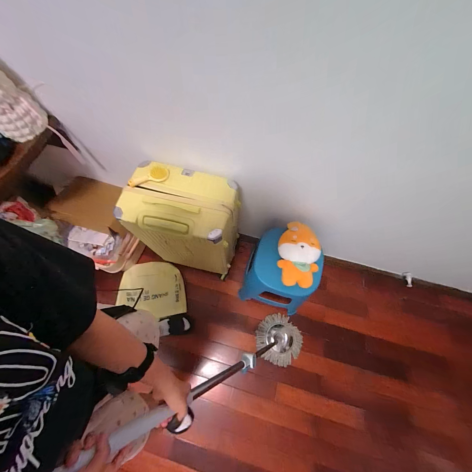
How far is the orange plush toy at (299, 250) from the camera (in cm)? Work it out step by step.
Edges: (299, 222), (299, 286)
Physical size ≈ 26.1 cm
Apparent size = 286 - 222 = 64 px
Focal length ≈ 210 px
Depth = focal length * physical size / apparent size = 210 * 26.1 / 64 = 85.6 cm
